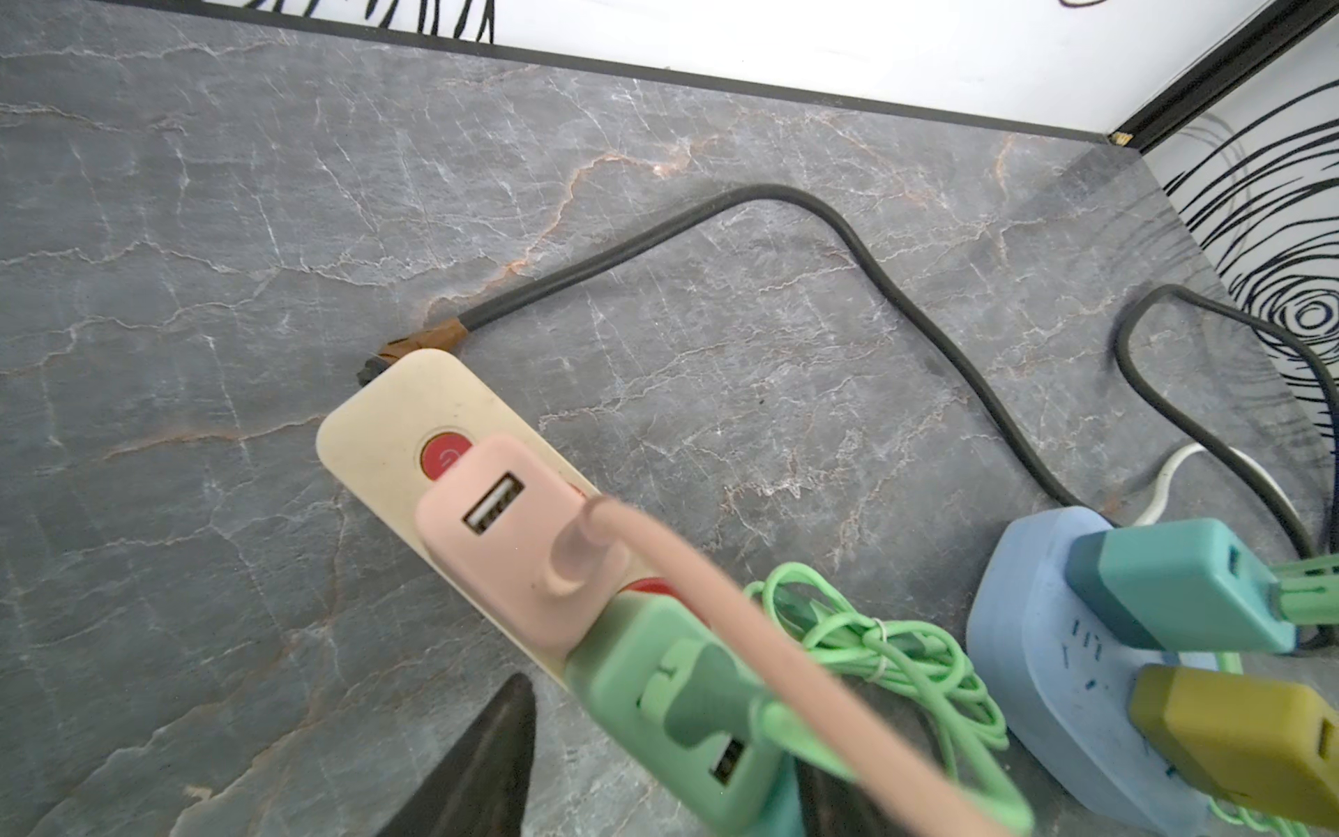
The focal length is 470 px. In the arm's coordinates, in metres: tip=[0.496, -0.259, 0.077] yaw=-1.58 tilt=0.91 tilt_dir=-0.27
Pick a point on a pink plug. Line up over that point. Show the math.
Pink plug: at (541, 577)
Where the gripper would land: (664, 688)
Gap right in the picture ≈ -0.027 m
Gap up in the picture ≈ 0.019 m
Picture right, in the arm's axes = (cos(yaw), sin(yaw)) = (cos(-1.58), sin(-1.58)) = (-0.009, -1.000)
Picture up, in the arm's axes = (-sin(yaw), cos(yaw)) = (1.000, -0.009)
Move = gap right × picture right + gap up × picture up = -0.027 × (-0.009, -1.000) + 0.019 × (1.000, -0.009) = (0.019, 0.027) m
Goal = tip + move = (0.496, -0.259) + (0.019, 0.027) = (0.515, -0.232) m
Distance to move = √(0.019² + 0.027²) = 0.033 m
Lined up before moving (within 0.02 m)? 0.033 ≥ 0.02, so no
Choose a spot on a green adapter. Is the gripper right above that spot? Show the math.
Green adapter: at (718, 774)
Where the gripper would land: (664, 688)
Gap right in the picture ≈ 0.008 m
Gap up in the picture ≈ -0.013 m
Picture right, in the arm's axes = (cos(yaw), sin(yaw)) = (cos(-1.58), sin(-1.58)) = (-0.009, -1.000)
Picture up, in the arm's axes = (-sin(yaw), cos(yaw)) = (1.000, -0.009)
Move = gap right × picture right + gap up × picture up = 0.008 × (-0.009, -1.000) + (-0.013) × (1.000, -0.009) = (-0.013, -0.008) m
Goal = tip + move = (0.496, -0.259) + (-0.013, -0.008) = (0.483, -0.267) m
Distance to move = √((-0.013)² + (-0.008)²) = 0.015 m
Lined up (within 0.02 m)? 0.015 < 0.02, so yes
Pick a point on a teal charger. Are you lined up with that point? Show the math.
Teal charger: at (1178, 588)
Where the gripper would land: (664, 688)
Gap right in the picture ≈ 0.192 m
Gap up in the picture ≈ 0.023 m
Picture right, in the arm's axes = (cos(yaw), sin(yaw)) = (cos(-1.58), sin(-1.58)) = (-0.009, -1.000)
Picture up, in the arm's axes = (-sin(yaw), cos(yaw)) = (1.000, -0.009)
Move = gap right × picture right + gap up × picture up = 0.192 × (-0.009, -1.000) + 0.023 × (1.000, -0.009) = (0.021, -0.192) m
Goal = tip + move = (0.496, -0.259) + (0.021, -0.192) = (0.517, -0.451) m
Distance to move = √(0.021² + (-0.192)²) = 0.193 m
Lined up (within 0.02 m)? 0.193 ≥ 0.02, so no
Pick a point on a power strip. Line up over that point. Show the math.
Power strip: at (1057, 672)
Where the gripper would land: (664, 688)
Gap right in the picture ≈ 0.172 m
Gap up in the picture ≈ -0.004 m
Picture right, in the arm's axes = (cos(yaw), sin(yaw)) = (cos(-1.58), sin(-1.58)) = (-0.009, -1.000)
Picture up, in the arm's axes = (-sin(yaw), cos(yaw)) = (1.000, -0.009)
Move = gap right × picture right + gap up × picture up = 0.172 × (-0.009, -1.000) + (-0.004) × (1.000, -0.009) = (-0.006, -0.172) m
Goal = tip + move = (0.496, -0.259) + (-0.006, -0.172) = (0.490, -0.431) m
Distance to move = √((-0.006)² + (-0.172)²) = 0.172 m
Lined up before moving (within 0.02 m)? 0.172 ≥ 0.02, so no
